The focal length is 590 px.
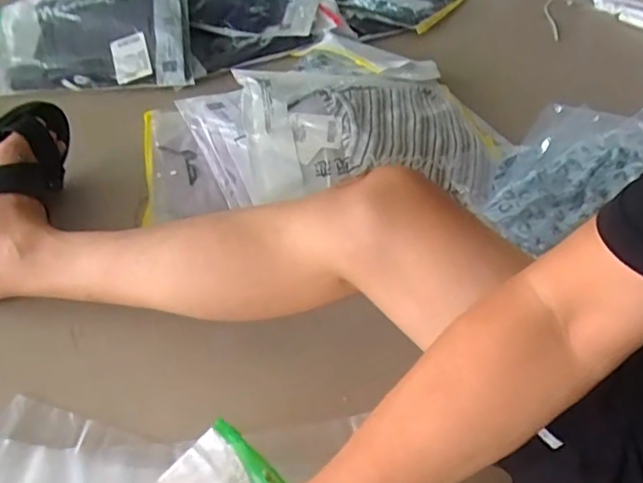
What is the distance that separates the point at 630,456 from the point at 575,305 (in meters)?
0.139

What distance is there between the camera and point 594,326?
378 millimetres

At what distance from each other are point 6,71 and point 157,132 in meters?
0.337

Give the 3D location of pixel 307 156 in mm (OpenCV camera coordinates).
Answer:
(-20, -121, 834)

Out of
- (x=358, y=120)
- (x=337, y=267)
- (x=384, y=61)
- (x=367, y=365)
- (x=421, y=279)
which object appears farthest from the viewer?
(x=384, y=61)

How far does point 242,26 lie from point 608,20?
0.839 meters

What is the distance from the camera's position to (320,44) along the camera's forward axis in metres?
1.152

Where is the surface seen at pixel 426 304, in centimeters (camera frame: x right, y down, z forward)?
(9.0, 5.4, 50.7)

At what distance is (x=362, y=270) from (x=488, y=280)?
4.54 inches

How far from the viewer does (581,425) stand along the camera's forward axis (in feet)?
1.467

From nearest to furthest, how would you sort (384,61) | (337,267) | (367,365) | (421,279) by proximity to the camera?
(421,279)
(337,267)
(367,365)
(384,61)

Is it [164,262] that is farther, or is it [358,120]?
[358,120]

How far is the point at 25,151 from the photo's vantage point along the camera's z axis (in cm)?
75.2

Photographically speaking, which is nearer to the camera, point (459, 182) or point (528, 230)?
point (528, 230)

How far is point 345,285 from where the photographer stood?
0.569 m

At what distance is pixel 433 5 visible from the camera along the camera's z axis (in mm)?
1378

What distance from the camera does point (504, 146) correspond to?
0.929 metres

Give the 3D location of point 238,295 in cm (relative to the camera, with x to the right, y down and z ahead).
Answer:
(-8.2, 5.3, 57.7)

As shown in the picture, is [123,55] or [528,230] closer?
[528,230]

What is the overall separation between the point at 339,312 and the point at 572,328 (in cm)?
29.0

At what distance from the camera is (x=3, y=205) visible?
27.46 inches

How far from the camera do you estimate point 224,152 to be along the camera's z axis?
2.743 feet

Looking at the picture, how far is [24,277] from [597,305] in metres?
0.586
